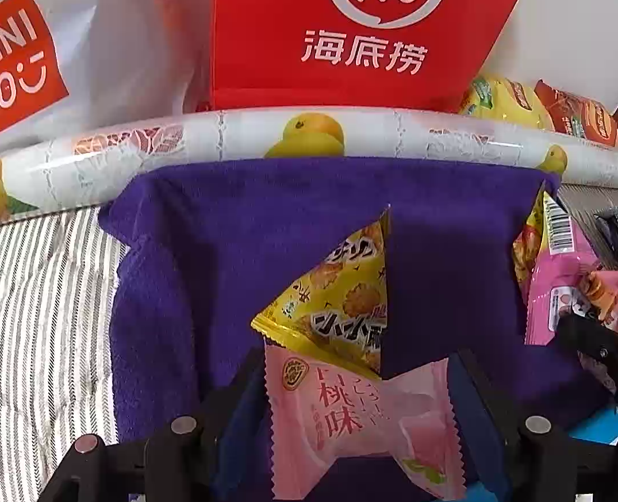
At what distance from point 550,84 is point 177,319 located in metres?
0.562

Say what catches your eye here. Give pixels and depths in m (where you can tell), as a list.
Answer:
- fruit-print roll (279, 141): 0.219 m
- white Miniso bag (10, 55)
- light pink peach-flavour snack packet (365, 429): 0.096 m
- striped cover (3, 326)
- purple towel (261, 233): 0.228 m
- yellow triangular snack packet (336, 298): 0.166 m

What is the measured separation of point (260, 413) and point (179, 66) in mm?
253

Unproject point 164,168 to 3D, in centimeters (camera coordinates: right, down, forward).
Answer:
(-9.2, -5.2, 20.6)

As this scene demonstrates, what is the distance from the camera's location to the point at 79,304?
0.189 meters

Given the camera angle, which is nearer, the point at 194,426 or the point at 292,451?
the point at 194,426

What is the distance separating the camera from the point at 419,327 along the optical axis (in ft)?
0.674

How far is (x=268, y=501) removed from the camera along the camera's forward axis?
121mm

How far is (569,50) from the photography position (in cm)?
34.6

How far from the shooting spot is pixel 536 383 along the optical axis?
0.189m

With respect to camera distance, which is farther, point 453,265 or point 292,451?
point 453,265

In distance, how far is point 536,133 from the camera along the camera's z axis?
27.7 centimetres

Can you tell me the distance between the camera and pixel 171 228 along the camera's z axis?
195 mm

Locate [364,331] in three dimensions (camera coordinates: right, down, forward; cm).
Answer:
(2.7, 4.0, 16.9)

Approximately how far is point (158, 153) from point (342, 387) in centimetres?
17.6

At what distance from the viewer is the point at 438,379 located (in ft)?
0.372

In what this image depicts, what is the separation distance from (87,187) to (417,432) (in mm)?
232

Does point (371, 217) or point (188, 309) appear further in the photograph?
point (371, 217)
